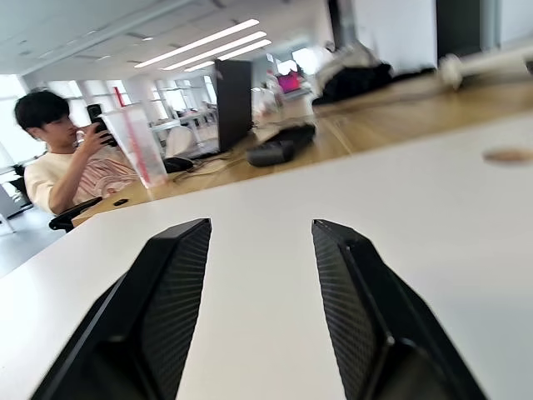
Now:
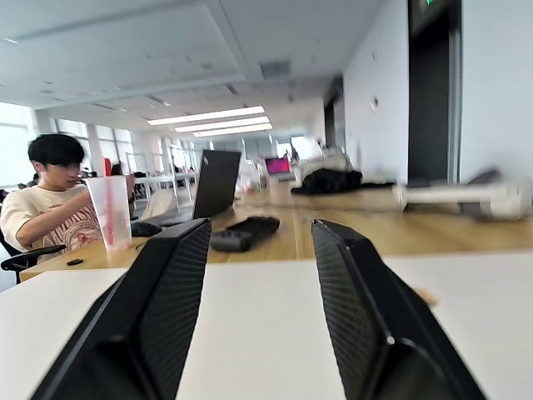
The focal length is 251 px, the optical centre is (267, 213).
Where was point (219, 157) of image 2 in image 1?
[232, 70]
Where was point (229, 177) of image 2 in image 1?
[243, 96]
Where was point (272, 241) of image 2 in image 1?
[313, 148]
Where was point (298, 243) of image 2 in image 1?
[344, 142]
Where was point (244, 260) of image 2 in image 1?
[292, 167]
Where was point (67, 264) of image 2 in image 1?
[114, 205]
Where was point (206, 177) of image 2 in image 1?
[222, 95]
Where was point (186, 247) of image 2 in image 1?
on the gripper
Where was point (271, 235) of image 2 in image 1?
[309, 143]
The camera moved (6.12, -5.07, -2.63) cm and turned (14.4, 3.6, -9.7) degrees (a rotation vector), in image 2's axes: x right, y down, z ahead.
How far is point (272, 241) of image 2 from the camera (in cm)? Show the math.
Same point in image 1: (313, 148)
Lens distortion: small
Without the rotation = (313, 148) rotated by (-14.4, -3.6, 9.7) degrees = (300, 219)
Disparity in x = 300 - 272 = 28 px
Pixels from centre = 300 - 267 = 33 px
Depth = (focal length · move right - pixels from centre · move ahead) / disparity = (251 · 6.12 - 33 · (-2.63)) / 28 = (1536.12 - (-86.79)) / 28 = 1622.91 / 28 = 58.0 cm
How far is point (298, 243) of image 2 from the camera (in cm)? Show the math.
Same point in image 1: (344, 142)
Lens distortion: small
Without the rotation = (344, 142) rotated by (-14.4, -3.6, 9.7) degrees = (330, 219)
Disparity in x = 330 - 298 = 32 px
Pixels from centre = 330 - 267 = 63 px
Depth = (focal length · move right - pixels from centre · move ahead) / disparity = (251 · 6.12 - 63 · (-2.63)) / 32 = (1536.12 - (-165.69)) / 32 = 1701.81 / 32 = 53.2 cm
